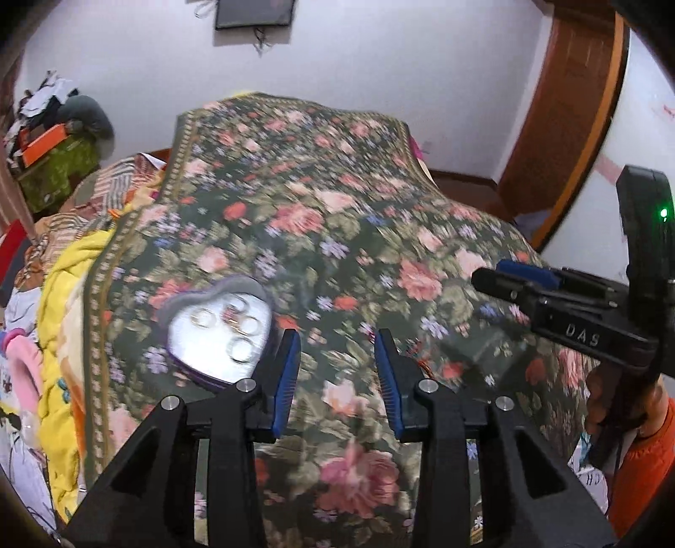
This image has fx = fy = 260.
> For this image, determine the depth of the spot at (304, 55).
The camera is 102.9 cm from the spot at (304, 55).
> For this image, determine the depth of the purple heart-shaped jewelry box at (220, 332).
The camera is 18.5 cm from the purple heart-shaped jewelry box at (220, 332).
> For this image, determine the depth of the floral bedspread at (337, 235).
The camera is 28.2 cm from the floral bedspread at (337, 235).
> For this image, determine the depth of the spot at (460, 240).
The camera is 30.9 cm from the spot at (460, 240).
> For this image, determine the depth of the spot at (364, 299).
The camera is 26.2 cm from the spot at (364, 299).
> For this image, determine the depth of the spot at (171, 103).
The camera is 98.7 cm from the spot at (171, 103).
